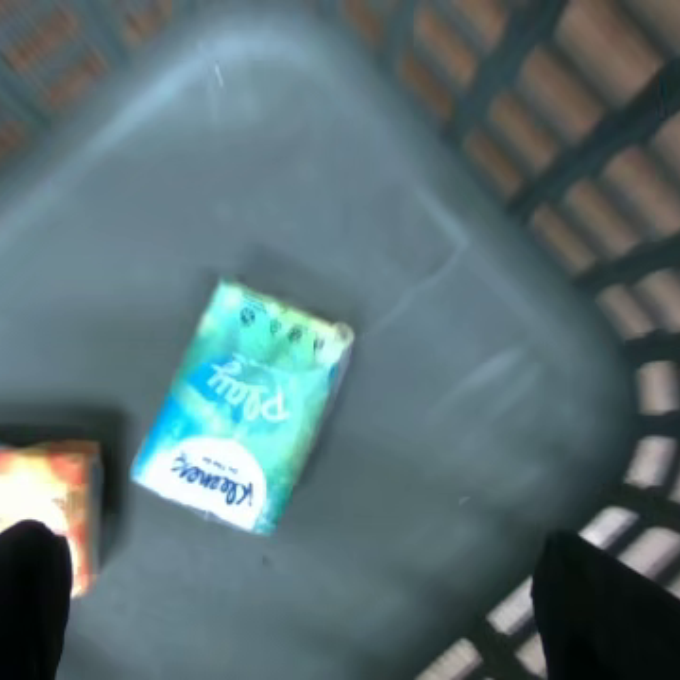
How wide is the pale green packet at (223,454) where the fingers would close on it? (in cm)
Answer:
5.1 cm
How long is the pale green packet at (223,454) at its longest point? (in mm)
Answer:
75 mm
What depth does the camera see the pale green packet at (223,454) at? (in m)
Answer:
0.204 m
